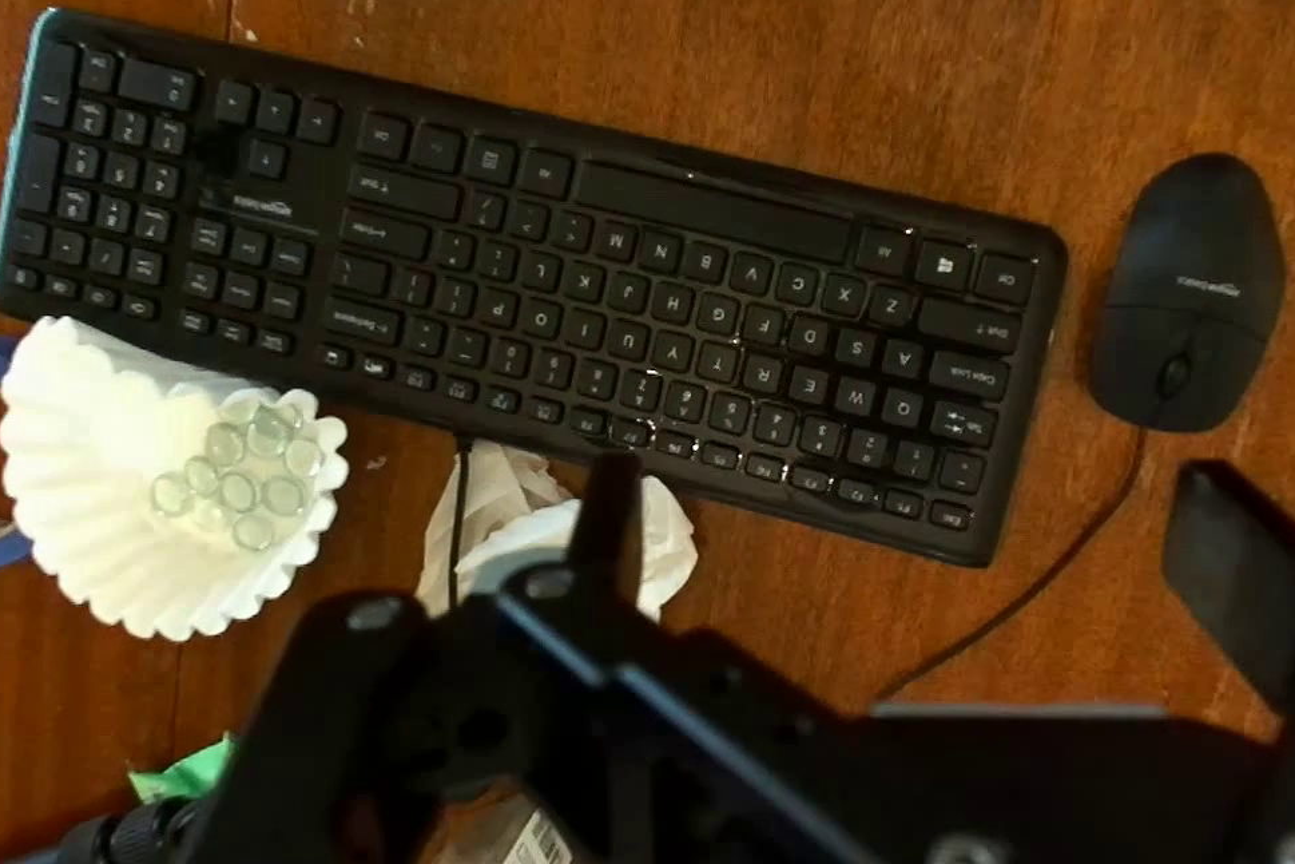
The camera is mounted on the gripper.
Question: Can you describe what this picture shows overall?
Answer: A black keyboard and a black wired mouse appear upside down on a brown surface. Beside the keyboard is a white fluted paper filter holding clear, rounded glass-like pieces, and there is some crumpled pale paper nearby. Dark parts of a robot gripper cover much of the bottom of the view.

Question: Judging by the image, how wide do you think the black wired mouse at pixel (1190,261) is (millimeters)?
Answer: roughly 61 mm

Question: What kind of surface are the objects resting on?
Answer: They are resting on a reddish-brown wooden surface.

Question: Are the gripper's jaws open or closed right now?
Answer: The jaws look open, with a wide gap between the two fingers.

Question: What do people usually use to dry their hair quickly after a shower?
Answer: A hair dryer

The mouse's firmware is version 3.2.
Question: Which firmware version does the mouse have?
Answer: Version 3.2

